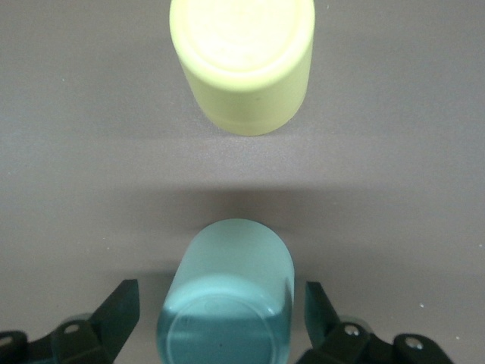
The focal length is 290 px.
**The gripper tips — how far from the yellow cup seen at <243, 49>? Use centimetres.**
12.3 centimeters

